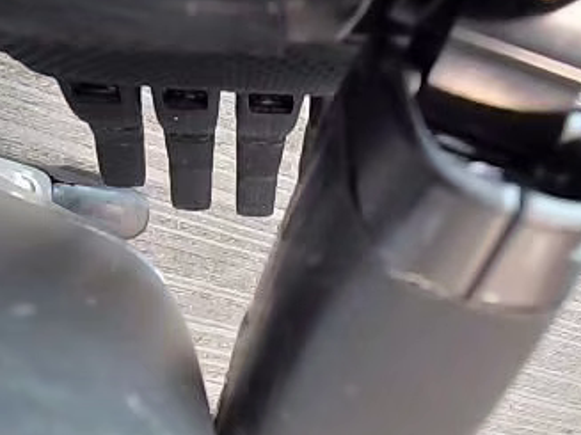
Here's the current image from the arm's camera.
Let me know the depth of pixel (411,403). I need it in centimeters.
Looks like 7.0 centimeters.
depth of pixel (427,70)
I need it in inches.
It's 2.3 inches away.
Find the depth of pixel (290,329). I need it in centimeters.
It's 7.1 centimeters away.
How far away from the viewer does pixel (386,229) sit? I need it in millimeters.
I'd say 58 millimeters.
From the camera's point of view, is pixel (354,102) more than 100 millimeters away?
no
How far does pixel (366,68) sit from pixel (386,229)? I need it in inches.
They're about 0.8 inches apart.
